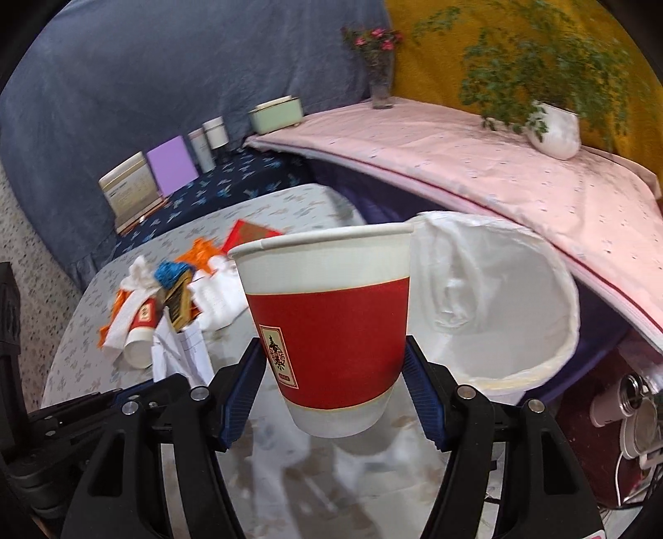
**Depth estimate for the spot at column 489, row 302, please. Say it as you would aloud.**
thirty-four centimetres

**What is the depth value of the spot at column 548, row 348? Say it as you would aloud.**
twenty centimetres

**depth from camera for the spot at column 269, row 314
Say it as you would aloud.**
nine centimetres

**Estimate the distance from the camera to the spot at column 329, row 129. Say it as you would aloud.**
sixty-nine centimetres

